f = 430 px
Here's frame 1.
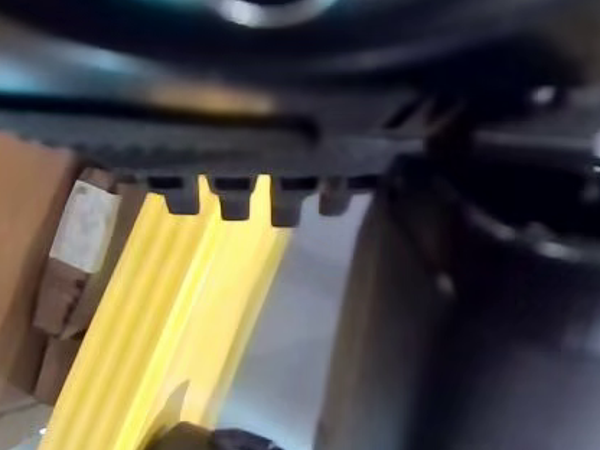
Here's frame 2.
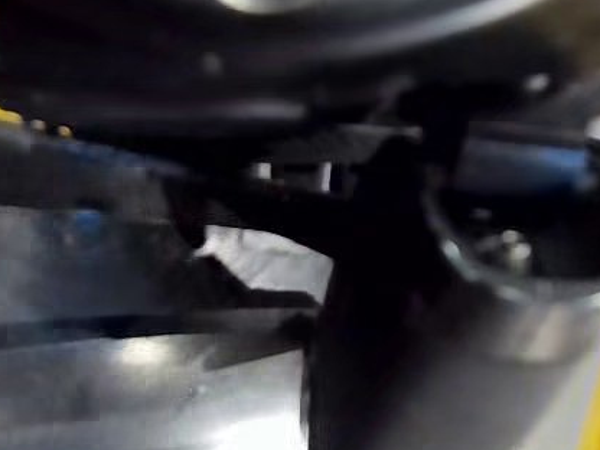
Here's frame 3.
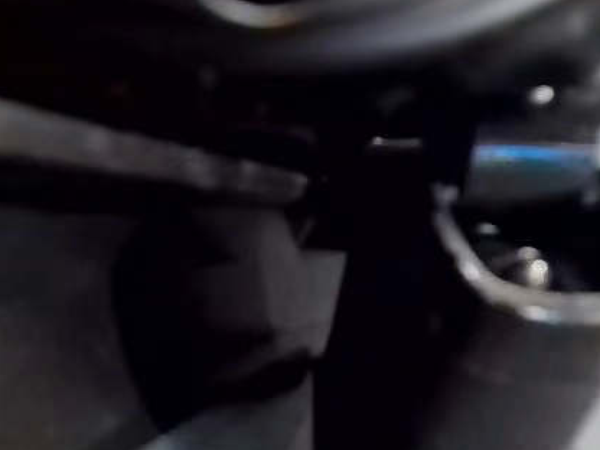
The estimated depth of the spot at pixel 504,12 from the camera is 5 centimeters.
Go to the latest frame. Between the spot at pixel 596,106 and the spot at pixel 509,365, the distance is 4 centimeters.
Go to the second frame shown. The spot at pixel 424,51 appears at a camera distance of 6 centimeters.
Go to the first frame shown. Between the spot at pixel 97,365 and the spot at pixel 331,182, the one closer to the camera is the spot at pixel 331,182.
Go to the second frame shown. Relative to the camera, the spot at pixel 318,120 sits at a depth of 6 centimeters.
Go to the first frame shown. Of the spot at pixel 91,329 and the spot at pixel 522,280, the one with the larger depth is the spot at pixel 91,329.
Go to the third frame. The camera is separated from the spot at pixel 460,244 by 5 centimeters.
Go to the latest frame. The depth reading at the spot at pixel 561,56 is 5 centimeters.
